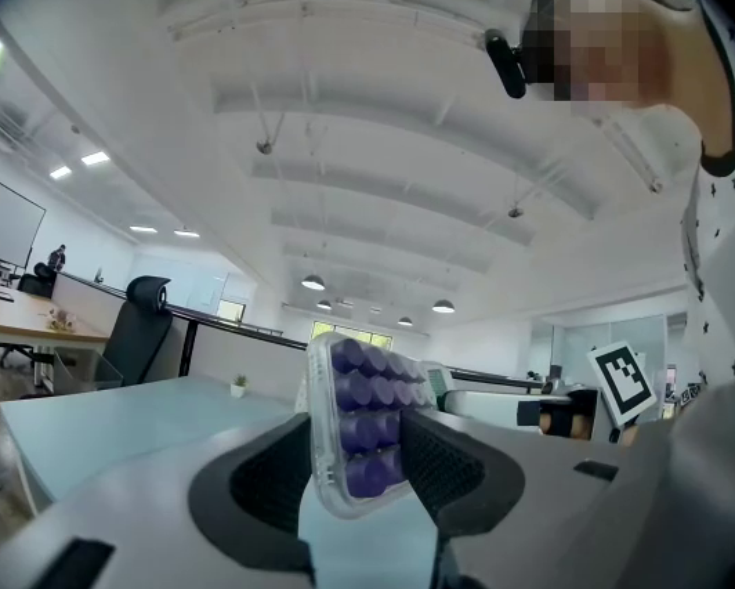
Q: between the point at [339, 286] and the point at [423, 170] which is further from camera
A: point at [339, 286]
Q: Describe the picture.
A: A gripper holds a clear plastic case with purple round pieces above a pale table in a bright, white-ceilinged office.
Q: Report the depth value at the point at [355, 423]. Report lengths in m.
A: 0.08
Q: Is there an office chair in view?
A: Yes, a black one on the left.
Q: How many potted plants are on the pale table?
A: One.
Q: Tell me the distance between the camera and the point at [433, 315]. Report lengths in m.
A: 6.48
